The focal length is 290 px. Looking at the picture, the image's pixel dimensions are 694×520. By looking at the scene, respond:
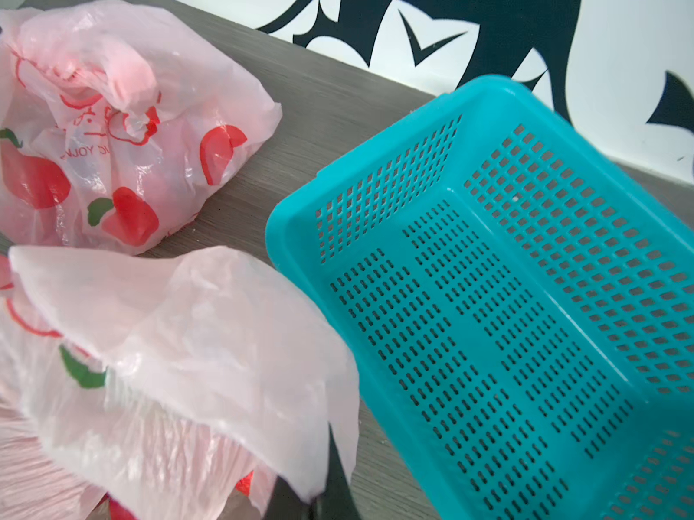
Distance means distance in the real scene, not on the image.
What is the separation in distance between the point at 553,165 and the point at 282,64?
0.349 metres

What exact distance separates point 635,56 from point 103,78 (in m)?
0.497

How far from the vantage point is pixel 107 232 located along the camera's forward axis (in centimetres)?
20.7

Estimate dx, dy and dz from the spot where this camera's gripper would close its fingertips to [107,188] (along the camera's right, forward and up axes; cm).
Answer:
(-16.4, 10.0, 10.0)

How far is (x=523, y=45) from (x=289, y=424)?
44.9cm

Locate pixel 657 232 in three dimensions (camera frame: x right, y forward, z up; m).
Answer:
(0.236, 0.252, 0.019)

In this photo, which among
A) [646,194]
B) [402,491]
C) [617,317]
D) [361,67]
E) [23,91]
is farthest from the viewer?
[361,67]

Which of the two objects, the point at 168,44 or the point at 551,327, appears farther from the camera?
the point at 551,327

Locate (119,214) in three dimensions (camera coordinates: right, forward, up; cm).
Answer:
(-17.4, 20.5, 3.3)

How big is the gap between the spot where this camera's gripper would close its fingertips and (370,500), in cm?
19.5

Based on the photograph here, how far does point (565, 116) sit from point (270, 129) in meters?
0.387

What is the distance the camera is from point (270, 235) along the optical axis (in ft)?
0.632

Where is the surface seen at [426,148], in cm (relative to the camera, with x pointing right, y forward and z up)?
(7.0, 27.4, 9.4)

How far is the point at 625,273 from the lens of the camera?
10.87 inches

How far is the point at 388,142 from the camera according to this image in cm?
23.5

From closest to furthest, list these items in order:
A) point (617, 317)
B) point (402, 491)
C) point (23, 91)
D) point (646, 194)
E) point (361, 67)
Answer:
point (402, 491) < point (23, 91) < point (646, 194) < point (617, 317) < point (361, 67)

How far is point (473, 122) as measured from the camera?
0.295 metres

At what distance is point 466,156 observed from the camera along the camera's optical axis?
1.055ft

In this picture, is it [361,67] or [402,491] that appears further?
[361,67]

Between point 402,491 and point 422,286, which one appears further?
point 422,286

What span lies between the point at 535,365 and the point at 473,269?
0.099m

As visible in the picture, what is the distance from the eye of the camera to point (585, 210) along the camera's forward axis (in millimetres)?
278

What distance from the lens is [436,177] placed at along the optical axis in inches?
12.99

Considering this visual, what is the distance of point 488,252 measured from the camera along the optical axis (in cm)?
33.5

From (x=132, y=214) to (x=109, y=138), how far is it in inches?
2.04

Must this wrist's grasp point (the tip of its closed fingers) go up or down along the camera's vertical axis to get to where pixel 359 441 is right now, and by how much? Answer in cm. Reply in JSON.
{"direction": "down", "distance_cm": 9.0}

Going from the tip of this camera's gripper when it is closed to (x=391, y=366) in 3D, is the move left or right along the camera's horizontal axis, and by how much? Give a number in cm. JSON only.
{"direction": "right", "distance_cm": 5.0}
